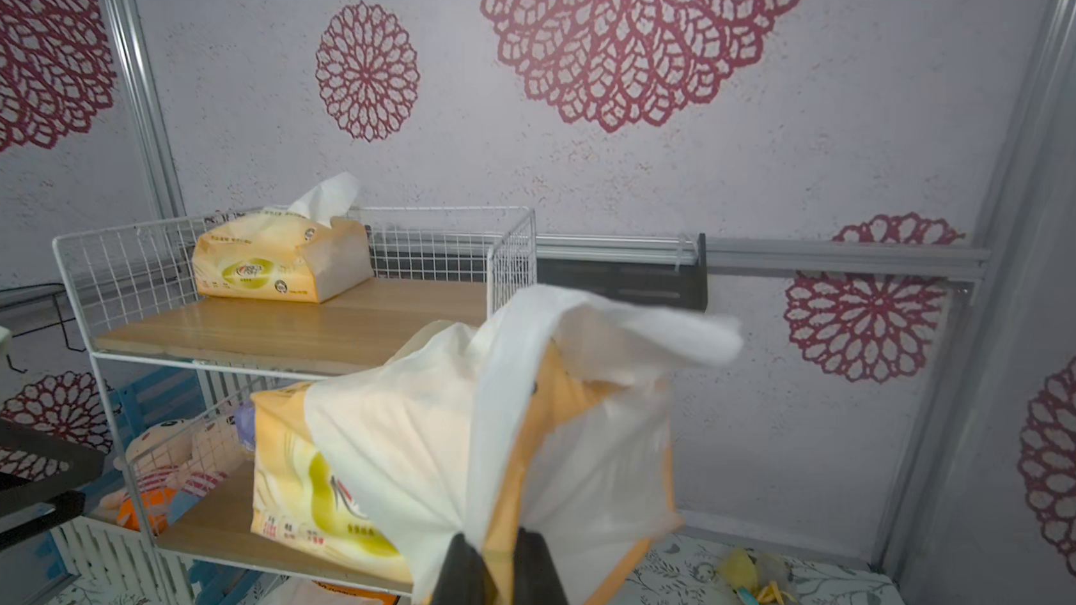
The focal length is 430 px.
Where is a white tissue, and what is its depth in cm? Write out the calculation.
Position in the image: (329, 199)
Edges: (306, 217), (358, 180)
Span in the image = √((358 - 306)² + (217 - 180)²) = 64 px
Actual span ≈ 6.1 cm
Depth = focal length × actual span / span in the image = 430 × 6.1 / 64 = 41.0 cm
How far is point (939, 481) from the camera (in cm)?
54.1
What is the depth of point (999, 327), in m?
0.461
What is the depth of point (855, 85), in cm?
48.3
